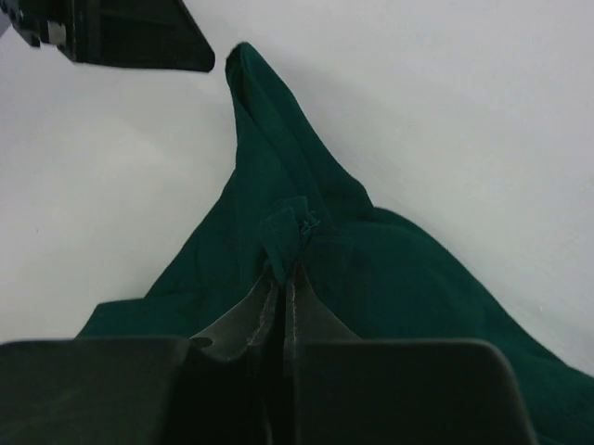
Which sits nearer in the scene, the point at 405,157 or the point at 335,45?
the point at 405,157

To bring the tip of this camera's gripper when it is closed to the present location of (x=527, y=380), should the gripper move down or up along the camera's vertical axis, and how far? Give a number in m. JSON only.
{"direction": "down", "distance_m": 0.081}

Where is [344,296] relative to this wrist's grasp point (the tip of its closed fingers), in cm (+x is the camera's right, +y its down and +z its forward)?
(3.8, 3.1, 11.3)

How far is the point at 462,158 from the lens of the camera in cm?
29.5

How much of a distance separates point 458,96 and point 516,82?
4.6 cm

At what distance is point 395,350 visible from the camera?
33mm

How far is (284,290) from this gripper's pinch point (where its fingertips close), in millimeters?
37

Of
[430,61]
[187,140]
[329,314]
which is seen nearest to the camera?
[329,314]

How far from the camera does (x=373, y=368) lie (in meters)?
0.03

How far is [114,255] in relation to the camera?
362mm

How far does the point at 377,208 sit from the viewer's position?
29.1 centimetres

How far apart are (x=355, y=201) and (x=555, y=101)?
0.18 m

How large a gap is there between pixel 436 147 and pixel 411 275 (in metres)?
0.11

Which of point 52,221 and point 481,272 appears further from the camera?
point 52,221

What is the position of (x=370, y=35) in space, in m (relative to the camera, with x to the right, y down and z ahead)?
(0.068, -0.178, 0.342)

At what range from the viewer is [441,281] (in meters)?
0.26

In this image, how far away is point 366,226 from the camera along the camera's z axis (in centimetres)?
27.6

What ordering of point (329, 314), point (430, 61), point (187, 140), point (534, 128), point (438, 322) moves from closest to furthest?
point (329, 314) < point (438, 322) < point (534, 128) < point (430, 61) < point (187, 140)

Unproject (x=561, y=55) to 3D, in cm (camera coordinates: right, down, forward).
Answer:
(21.1, -13.7, 29.2)

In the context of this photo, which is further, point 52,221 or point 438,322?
point 52,221

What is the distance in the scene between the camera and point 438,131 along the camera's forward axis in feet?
1.00

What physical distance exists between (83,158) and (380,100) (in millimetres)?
321

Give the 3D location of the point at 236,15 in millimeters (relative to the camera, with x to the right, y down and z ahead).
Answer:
(-67, -225, 390)

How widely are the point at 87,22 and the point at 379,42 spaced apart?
25.5cm

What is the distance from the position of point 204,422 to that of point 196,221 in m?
0.32

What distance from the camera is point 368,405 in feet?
0.10

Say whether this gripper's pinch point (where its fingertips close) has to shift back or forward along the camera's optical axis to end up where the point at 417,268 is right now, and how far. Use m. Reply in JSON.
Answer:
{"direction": "forward", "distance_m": 0.111}
